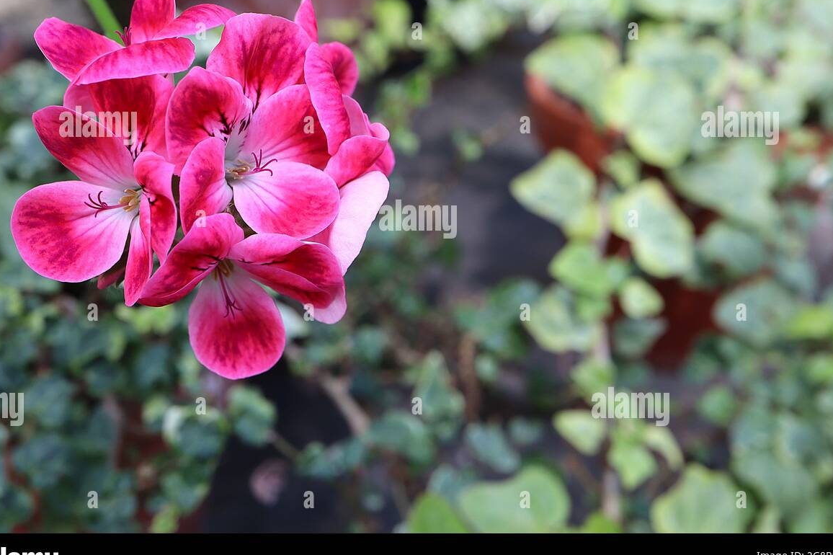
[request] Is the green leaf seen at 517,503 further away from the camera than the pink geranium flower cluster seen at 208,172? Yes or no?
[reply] Yes.
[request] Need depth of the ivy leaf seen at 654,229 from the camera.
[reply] About 49.4 centimeters.
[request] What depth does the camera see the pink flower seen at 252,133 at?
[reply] About 21.8 centimeters.
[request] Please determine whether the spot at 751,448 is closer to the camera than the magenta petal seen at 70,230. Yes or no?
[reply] No.
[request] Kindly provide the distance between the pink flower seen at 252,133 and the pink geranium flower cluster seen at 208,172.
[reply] About 2.1 centimeters.
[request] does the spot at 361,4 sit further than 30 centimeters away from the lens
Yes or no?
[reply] Yes.
